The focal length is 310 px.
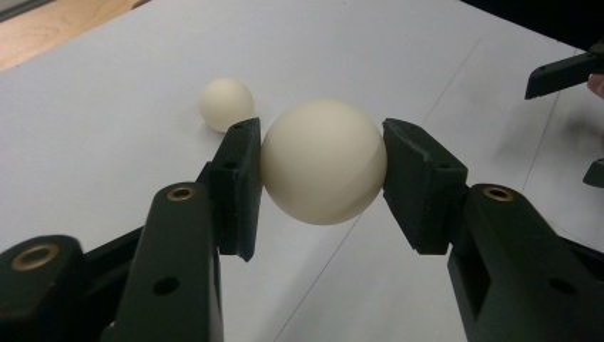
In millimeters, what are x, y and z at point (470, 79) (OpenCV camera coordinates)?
(170, -93, 309)

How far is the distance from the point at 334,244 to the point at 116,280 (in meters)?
0.15

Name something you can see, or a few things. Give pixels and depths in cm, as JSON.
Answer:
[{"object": "small ball", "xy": [227, 104], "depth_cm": 21.4}]

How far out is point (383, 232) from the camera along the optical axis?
211 millimetres

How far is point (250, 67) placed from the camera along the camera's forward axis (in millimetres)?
283

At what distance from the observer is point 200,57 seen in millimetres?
284

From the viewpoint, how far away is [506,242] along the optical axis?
0.06 metres

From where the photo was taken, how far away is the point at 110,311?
0.218 ft

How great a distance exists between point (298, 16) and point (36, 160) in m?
0.27

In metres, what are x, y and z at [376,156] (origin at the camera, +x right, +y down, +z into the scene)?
(0.025, -0.005, 0.104)

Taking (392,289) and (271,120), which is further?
(271,120)

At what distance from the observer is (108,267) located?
7.1 centimetres

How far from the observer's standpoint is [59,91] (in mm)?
246

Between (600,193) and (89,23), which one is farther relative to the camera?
(89,23)

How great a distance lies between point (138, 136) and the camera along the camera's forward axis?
9.10 inches

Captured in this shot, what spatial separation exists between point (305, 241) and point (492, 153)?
18.0 cm

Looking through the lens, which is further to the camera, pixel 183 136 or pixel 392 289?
pixel 183 136

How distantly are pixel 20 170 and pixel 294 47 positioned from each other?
240mm
